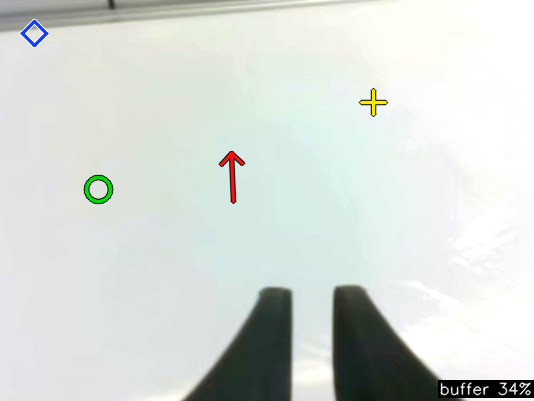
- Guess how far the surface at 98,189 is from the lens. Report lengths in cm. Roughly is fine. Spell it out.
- forty-four centimetres
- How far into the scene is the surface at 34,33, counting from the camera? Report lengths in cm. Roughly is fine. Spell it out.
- fifty-two centimetres
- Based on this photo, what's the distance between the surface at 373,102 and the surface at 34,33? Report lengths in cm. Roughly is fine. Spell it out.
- forty-one centimetres
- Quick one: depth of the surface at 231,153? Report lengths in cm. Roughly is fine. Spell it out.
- forty-six centimetres
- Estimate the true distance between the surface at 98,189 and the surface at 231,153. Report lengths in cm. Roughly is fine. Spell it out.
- fourteen centimetres
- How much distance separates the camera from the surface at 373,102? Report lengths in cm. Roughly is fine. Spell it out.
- fifty-one centimetres
